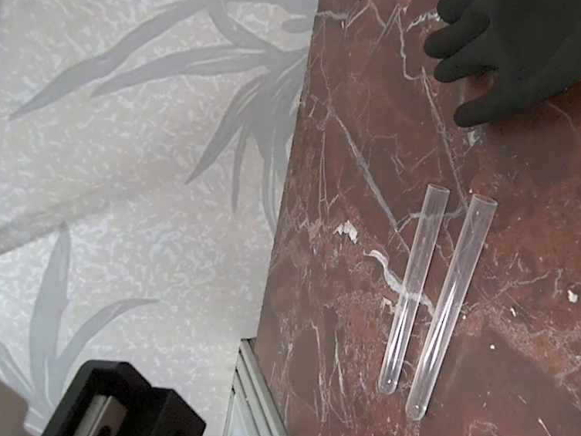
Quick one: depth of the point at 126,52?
About 665 millimetres.
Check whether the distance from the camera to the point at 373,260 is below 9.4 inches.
No.
